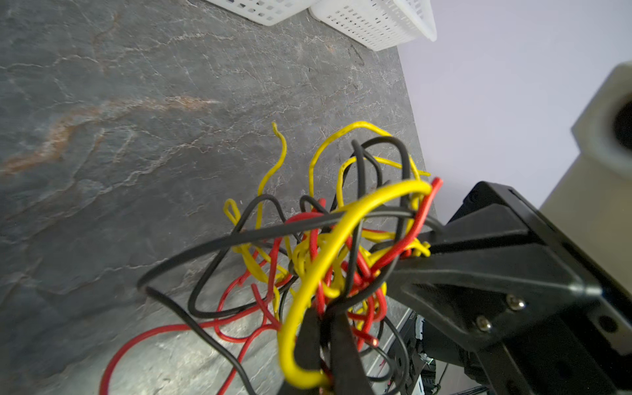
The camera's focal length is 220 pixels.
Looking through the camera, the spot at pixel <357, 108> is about 0.36 metres away.
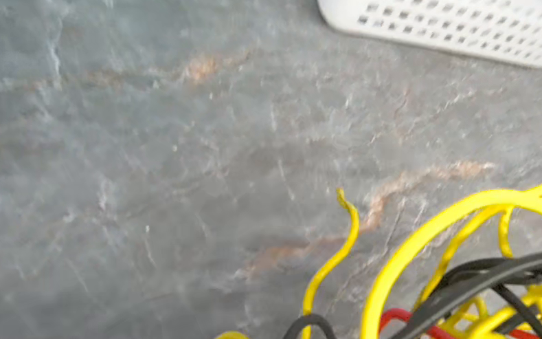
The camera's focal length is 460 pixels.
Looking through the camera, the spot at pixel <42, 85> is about 0.23 metres away.
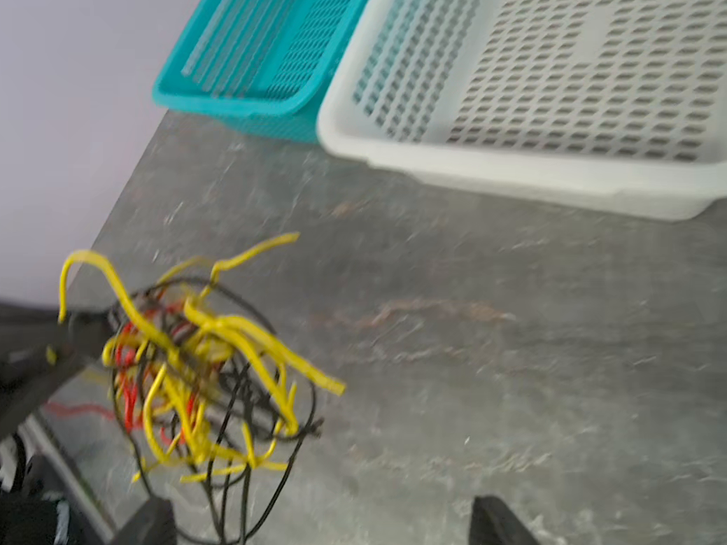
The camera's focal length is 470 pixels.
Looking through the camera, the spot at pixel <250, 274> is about 0.47 metres away.
